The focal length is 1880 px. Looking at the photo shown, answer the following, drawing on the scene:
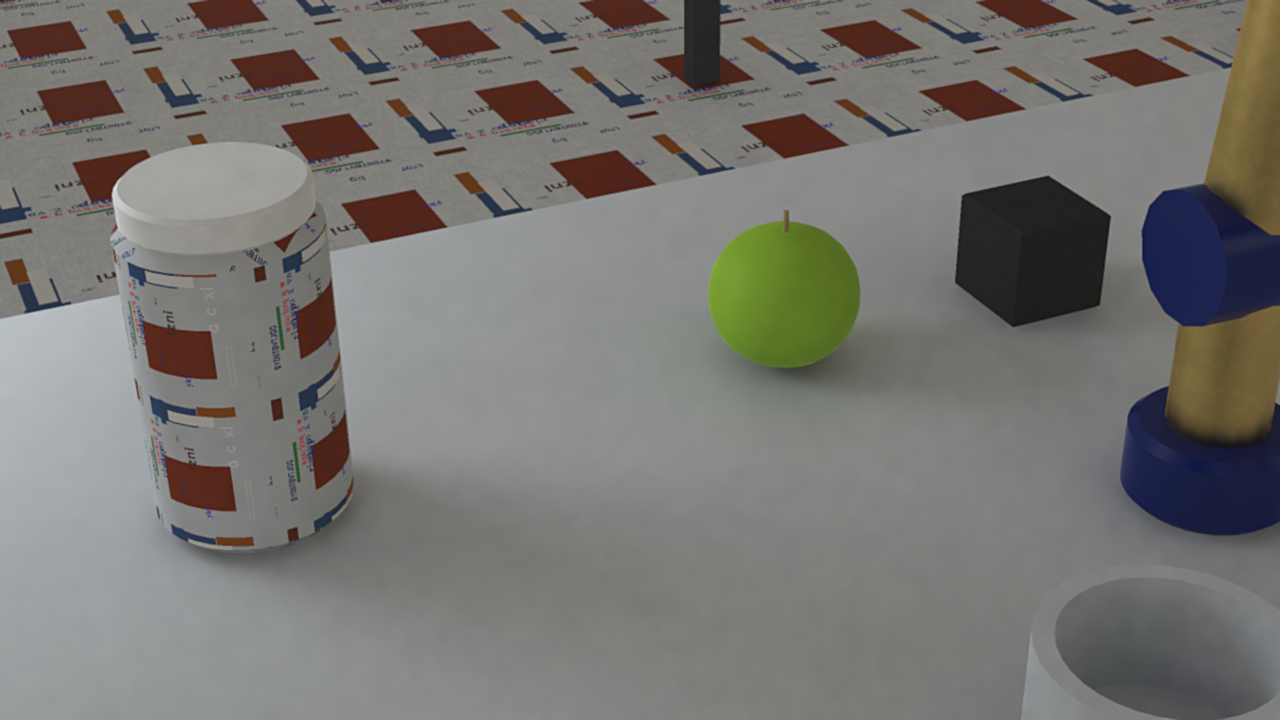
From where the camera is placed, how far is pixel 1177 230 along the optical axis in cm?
72.4

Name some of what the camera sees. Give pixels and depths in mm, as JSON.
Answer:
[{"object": "jar", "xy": [234, 344], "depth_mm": 708}]

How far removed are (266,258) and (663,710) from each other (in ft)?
0.727

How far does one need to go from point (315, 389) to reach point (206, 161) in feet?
0.322

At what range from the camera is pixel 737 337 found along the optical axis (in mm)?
862

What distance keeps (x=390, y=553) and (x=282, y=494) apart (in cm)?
5.0

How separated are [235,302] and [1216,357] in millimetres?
379

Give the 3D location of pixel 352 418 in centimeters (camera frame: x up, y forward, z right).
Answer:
(-2.6, 85.1, -13.0)

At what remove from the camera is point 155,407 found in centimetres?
73.2

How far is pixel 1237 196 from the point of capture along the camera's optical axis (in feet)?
2.308

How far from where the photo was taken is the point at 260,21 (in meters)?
3.140

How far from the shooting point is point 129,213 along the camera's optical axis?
0.695m

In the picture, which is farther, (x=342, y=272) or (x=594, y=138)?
(x=594, y=138)

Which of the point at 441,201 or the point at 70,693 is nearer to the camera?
the point at 70,693

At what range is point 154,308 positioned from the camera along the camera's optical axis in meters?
0.704

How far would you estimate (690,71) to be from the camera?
285.1 centimetres

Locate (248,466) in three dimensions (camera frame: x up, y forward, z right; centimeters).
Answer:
(-4.2, 73.5, -15.3)

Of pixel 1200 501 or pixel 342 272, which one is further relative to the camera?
pixel 342 272
